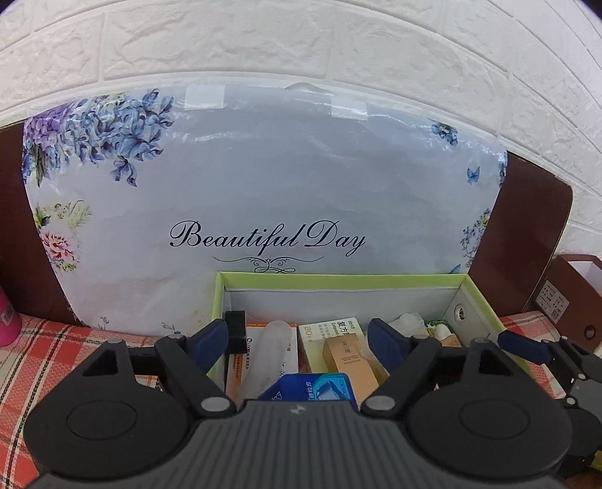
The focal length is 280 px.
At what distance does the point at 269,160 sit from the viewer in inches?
7.86

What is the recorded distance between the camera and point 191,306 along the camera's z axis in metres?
0.270

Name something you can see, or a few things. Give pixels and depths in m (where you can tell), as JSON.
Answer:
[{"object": "green-rimmed cardboard box", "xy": [338, 278], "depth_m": 0.265}, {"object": "blue packet", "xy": [316, 387], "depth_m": 0.175}, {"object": "tan carton", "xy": [349, 361], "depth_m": 0.227}, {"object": "black tape roll", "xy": [235, 332], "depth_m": 0.245}, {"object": "brown box", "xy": [575, 296]}, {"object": "white medicine box", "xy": [331, 331]}]

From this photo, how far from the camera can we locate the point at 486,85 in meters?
0.196

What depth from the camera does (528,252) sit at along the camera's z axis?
0.980 ft

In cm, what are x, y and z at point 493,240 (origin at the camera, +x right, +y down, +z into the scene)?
(23.7, -1.7, 27.7)

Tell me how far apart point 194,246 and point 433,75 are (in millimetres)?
266

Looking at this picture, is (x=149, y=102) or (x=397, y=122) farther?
(x=397, y=122)

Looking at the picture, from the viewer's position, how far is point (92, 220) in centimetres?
19.9

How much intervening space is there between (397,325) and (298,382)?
171mm

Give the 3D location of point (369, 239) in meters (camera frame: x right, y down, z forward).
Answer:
(0.066, -0.014, 0.250)

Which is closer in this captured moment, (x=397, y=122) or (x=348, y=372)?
(x=397, y=122)

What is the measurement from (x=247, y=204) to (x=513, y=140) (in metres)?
0.304

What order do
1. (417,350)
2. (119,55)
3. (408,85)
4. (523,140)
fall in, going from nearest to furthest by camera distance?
(417,350) < (119,55) < (408,85) < (523,140)

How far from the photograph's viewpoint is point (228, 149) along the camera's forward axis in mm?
191

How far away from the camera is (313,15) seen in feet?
0.518

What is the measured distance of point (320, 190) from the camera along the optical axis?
218 mm

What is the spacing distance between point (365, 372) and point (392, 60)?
26.7cm
